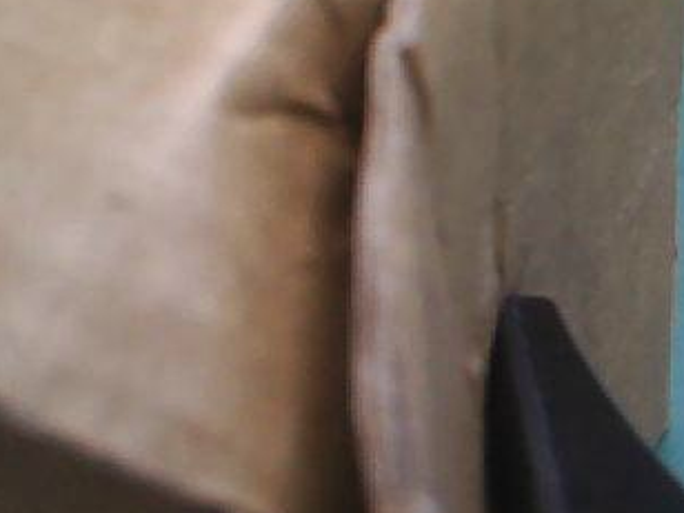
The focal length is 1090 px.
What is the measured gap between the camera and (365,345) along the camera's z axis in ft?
0.259

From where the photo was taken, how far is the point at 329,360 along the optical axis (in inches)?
3.08

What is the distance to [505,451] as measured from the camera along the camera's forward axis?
0.096 metres

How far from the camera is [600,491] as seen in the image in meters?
0.084

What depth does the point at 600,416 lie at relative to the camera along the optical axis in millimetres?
96

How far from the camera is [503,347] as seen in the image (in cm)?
10.7

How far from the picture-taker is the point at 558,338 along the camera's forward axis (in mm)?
111

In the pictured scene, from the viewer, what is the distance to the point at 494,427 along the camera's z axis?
0.102 meters

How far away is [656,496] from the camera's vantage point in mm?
83
